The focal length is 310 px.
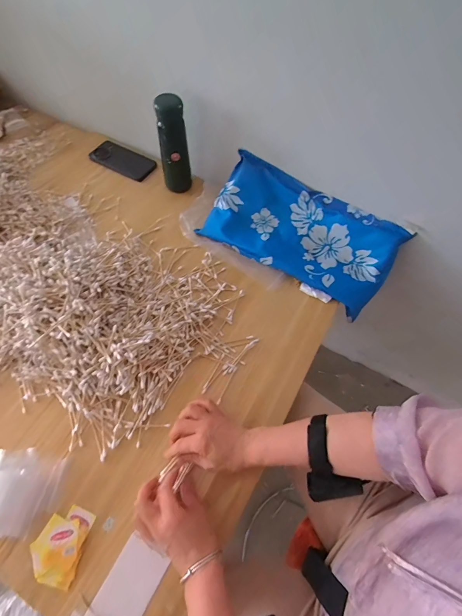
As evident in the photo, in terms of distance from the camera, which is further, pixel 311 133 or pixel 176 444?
pixel 311 133

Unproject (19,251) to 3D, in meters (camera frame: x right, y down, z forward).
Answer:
(-0.364, -0.096, 0.529)

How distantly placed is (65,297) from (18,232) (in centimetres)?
21.4

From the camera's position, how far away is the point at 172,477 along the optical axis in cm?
43.4

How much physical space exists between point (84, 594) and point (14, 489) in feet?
0.532

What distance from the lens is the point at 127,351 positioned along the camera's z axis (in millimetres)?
468

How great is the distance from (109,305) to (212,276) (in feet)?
0.632

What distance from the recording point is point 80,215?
646mm

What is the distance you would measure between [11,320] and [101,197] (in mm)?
328

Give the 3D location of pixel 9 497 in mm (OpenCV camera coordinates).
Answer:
(-297, 254, 413)

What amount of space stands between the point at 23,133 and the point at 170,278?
58.5 centimetres

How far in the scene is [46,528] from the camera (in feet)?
1.350

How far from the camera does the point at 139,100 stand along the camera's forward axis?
0.631 m

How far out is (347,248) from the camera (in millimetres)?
582

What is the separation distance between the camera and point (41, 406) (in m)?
0.487

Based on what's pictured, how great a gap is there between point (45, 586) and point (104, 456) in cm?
15.7

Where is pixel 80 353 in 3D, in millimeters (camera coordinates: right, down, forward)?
(-234, 70, 477)

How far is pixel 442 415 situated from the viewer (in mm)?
301

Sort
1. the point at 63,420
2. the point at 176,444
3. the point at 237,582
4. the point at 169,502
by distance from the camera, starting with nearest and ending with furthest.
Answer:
1. the point at 169,502
2. the point at 176,444
3. the point at 63,420
4. the point at 237,582

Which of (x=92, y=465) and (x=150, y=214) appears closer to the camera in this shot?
(x=92, y=465)

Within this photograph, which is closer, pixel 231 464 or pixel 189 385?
pixel 231 464

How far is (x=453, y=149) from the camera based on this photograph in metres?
0.337

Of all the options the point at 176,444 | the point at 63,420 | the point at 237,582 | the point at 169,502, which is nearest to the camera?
the point at 169,502
